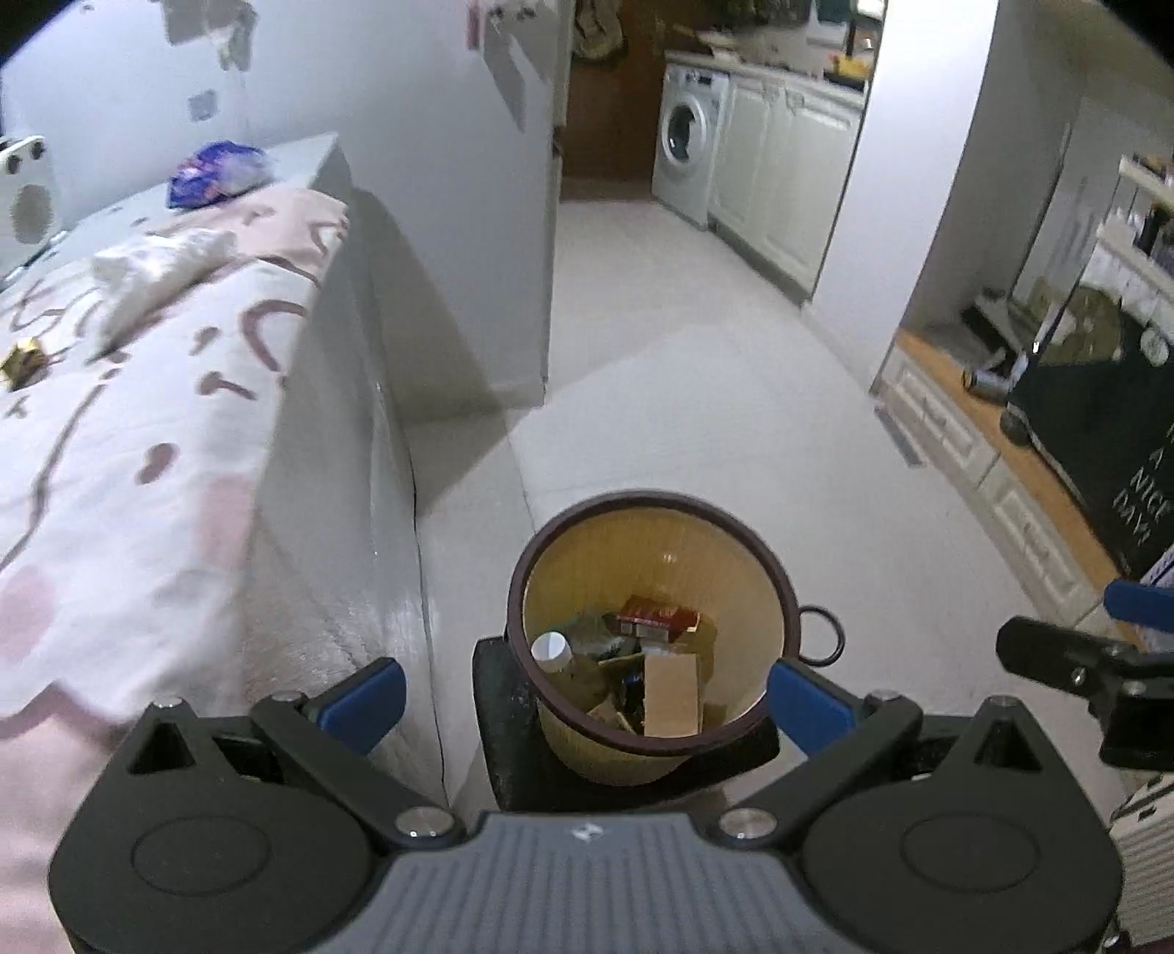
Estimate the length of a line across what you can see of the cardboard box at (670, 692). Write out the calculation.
Physical size ≈ 5.0 cm
Opposite edges: (644, 692), (699, 693)
Size in the image = √((699 - 644)² + (693 - 692)²) = 55 px
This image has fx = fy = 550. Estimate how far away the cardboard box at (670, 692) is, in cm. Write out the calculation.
Depth = focal length × physical size / size in the image = 550 × 5.0 / 55 = 50.0 cm
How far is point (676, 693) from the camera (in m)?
0.473
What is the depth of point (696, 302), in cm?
185.0
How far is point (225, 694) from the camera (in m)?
0.143
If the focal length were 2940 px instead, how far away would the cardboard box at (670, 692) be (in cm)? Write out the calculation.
Depth = focal length × physical size / size in the image = 2940 × 5.0 / 55 = 267.3 cm
